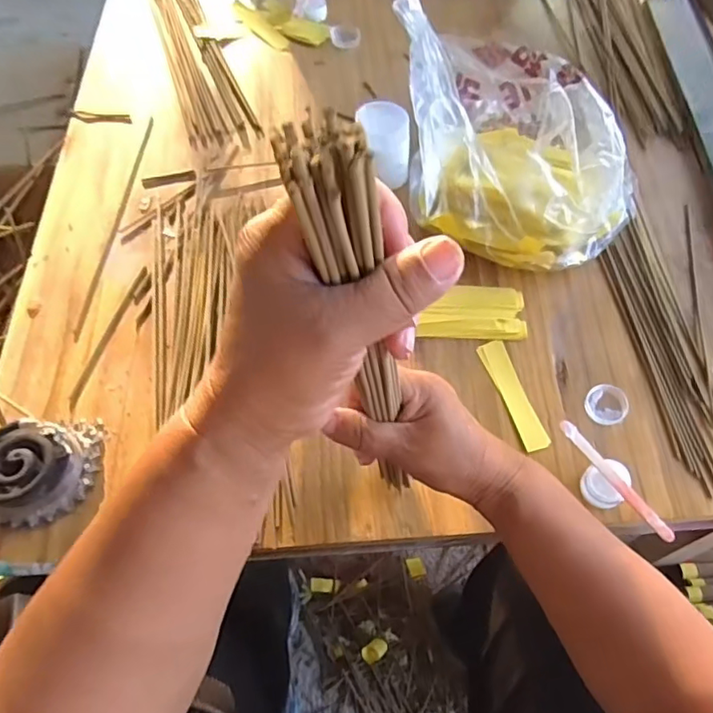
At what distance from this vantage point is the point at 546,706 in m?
0.34

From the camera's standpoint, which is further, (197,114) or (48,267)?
(197,114)

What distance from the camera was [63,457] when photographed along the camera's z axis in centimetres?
44.1

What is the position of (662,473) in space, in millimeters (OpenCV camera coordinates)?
(261, 100, 423)

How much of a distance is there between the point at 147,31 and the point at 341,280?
0.71m

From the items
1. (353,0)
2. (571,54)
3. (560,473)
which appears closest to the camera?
(560,473)

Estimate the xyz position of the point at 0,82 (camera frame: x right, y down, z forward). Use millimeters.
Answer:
(-776, -593, 1438)

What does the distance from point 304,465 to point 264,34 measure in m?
0.58

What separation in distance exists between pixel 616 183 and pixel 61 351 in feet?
1.71

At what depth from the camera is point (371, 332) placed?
0.19 meters

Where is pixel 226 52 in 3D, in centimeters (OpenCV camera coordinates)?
(-14.8, -36.0, 74.2)

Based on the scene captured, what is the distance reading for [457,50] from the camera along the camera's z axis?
1.951ft

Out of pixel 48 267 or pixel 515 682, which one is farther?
pixel 48 267

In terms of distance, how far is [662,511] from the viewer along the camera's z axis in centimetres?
40.7

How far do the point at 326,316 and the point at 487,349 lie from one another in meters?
0.34

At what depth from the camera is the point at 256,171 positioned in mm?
636

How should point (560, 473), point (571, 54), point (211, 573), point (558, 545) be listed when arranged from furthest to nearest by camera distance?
1. point (571, 54)
2. point (560, 473)
3. point (558, 545)
4. point (211, 573)

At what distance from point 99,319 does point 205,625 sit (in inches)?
14.22

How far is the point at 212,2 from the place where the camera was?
0.79 metres

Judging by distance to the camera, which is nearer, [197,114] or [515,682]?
[515,682]

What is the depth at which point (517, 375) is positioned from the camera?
486mm

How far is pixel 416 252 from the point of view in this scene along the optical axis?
0.19 metres

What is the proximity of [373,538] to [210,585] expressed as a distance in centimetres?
19.3
